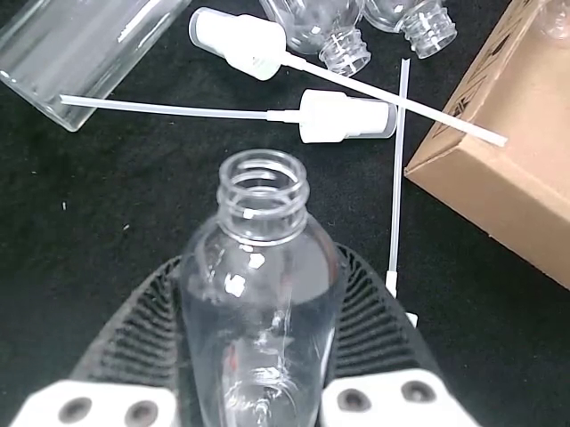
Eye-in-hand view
Work out how much farther the loose thin tube near <398, 160> lies from the camera than the spot at pixel <100, 408> does. I need it in centimetres.
12.2 cm.
distance from camera to the spot at pixel <62, 312>? I need it in centimetres.
17.2 cm.
Guess how far the spot at pixel <62, 74> is from the lens. I need it in centimetres.
16.5 cm.
Range to the spot at pixel <354, 341>? I need it in centimetres.
9.3 cm.
How far away does the spot at pixel <279, 79> sit from the point where this was shot? I need it in centimetres.
19.6 cm.
The spot at pixel <110, 390> and the spot at pixel <447, 21>: how much farther off is the second one? I need it in centimetres.
10.8 cm.
What's the length of the vector from the spot at pixel <447, 21> to the spot at pixel <100, 408>? I need it in centimetres.
19.8 cm.
Please give distance of the spot at pixel <62, 74> from the loose thin tube near <398, 160>. I need it in centimetres.
15.2 cm.
